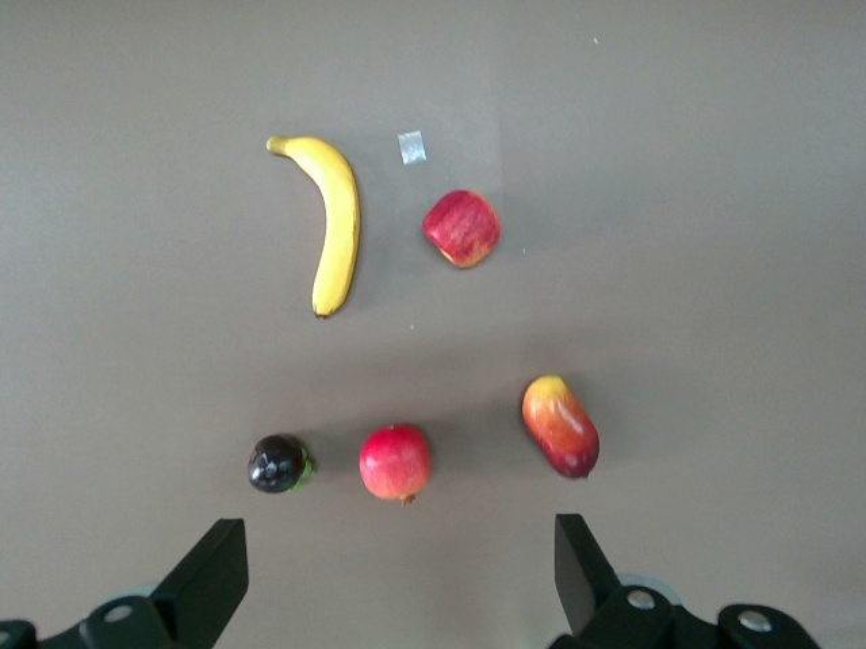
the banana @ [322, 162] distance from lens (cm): 52.1
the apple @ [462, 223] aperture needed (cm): 7.2
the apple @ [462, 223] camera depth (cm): 50.5
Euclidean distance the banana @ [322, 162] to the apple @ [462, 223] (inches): 6.0
